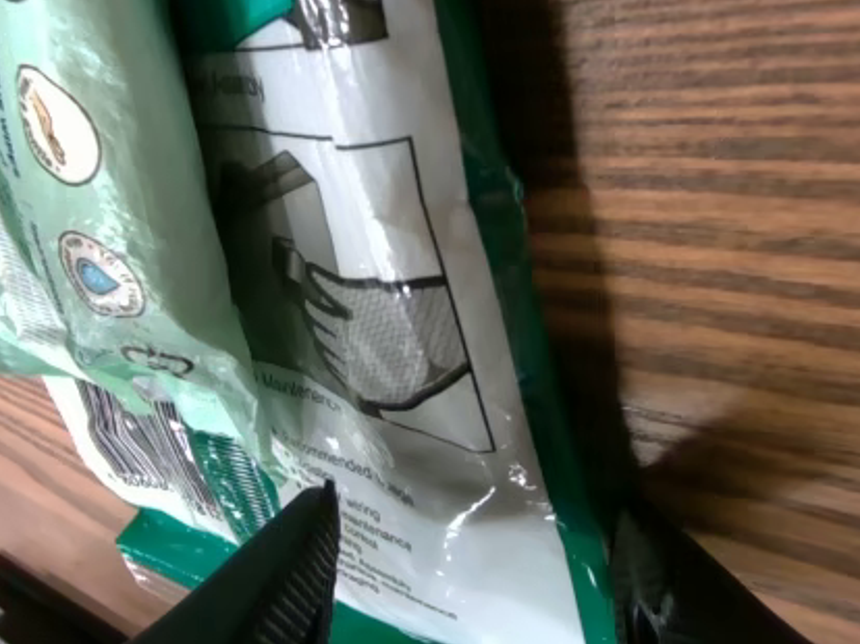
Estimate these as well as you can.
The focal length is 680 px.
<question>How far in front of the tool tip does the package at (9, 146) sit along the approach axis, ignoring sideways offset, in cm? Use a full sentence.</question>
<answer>Only counting the approach direction, the package at (9, 146) is forward of the fingertip plane by 1.6 centimetres.</answer>
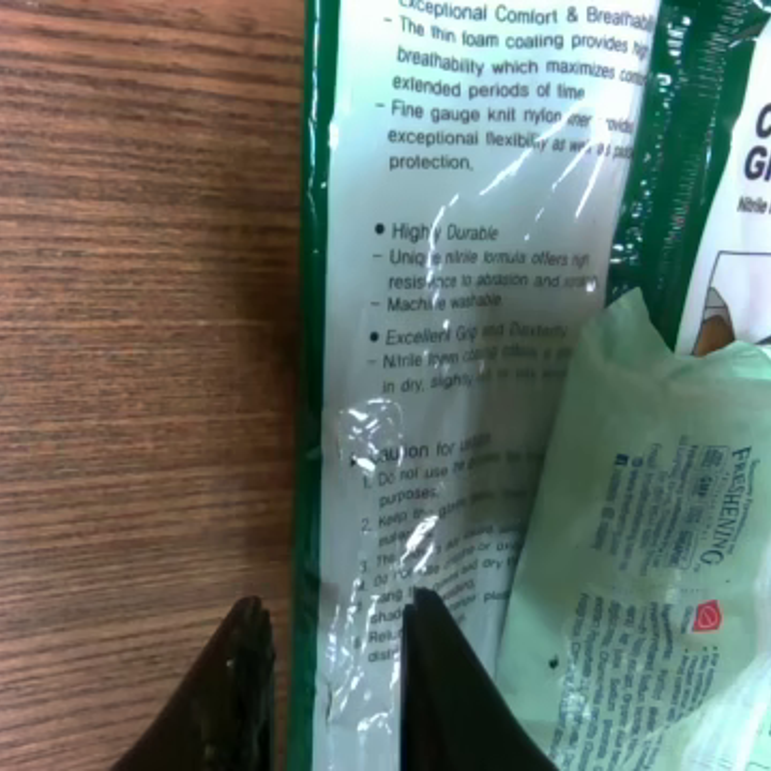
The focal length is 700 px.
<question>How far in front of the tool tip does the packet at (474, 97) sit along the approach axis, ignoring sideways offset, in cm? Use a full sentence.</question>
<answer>Only counting the approach direction, the packet at (474, 97) is forward of the fingertip plane by 3.5 centimetres.</answer>
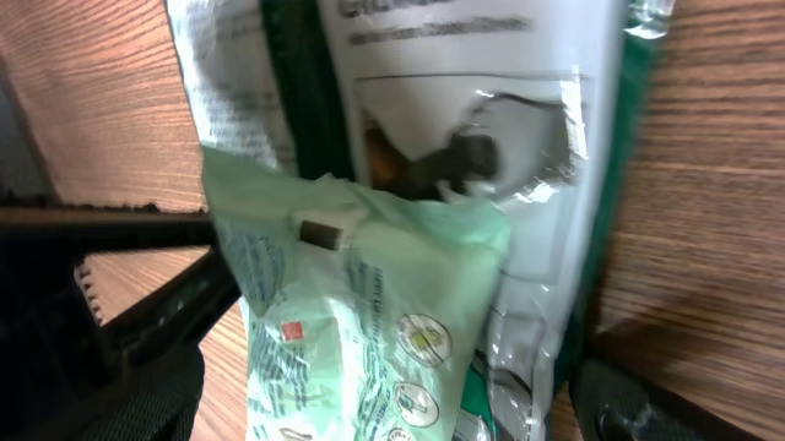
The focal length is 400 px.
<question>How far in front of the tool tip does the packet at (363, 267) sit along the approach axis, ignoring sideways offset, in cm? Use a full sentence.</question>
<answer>Only counting the approach direction, the packet at (363, 267) is forward of the fingertip plane by 0.8 centimetres.</answer>
